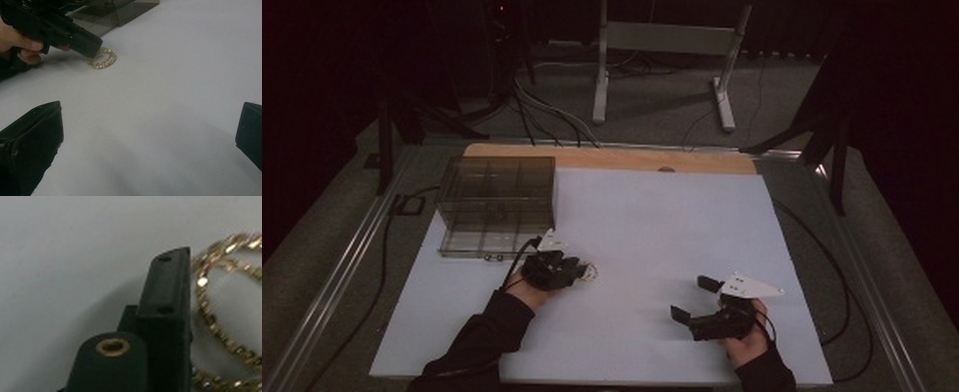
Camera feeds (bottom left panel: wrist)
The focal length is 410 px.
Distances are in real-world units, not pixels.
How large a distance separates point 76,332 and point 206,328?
36mm

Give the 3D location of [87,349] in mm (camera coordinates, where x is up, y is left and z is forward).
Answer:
(-9, 7, 69)

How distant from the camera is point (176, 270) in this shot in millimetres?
85

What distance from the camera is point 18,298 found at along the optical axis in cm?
11.8

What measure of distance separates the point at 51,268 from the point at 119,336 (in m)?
0.056

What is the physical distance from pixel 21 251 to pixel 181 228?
0.159 feet

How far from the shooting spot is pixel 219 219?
0.432ft

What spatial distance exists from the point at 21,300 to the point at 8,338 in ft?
0.036

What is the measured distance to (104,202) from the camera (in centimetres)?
13.3

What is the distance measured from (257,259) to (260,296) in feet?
0.044

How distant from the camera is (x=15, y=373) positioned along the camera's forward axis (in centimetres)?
10.8

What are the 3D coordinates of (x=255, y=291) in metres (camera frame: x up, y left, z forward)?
(0.001, -0.038, 0.120)

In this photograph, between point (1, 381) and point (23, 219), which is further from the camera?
point (23, 219)

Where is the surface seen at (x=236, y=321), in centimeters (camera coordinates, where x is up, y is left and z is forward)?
(-0.8, -3.1, 11.6)

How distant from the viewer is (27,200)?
13.2 cm

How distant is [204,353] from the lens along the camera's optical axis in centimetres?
11.1

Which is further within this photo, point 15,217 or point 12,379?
point 15,217

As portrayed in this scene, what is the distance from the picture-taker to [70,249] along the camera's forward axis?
12.5 cm

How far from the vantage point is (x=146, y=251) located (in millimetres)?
125

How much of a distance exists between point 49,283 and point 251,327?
0.059 metres
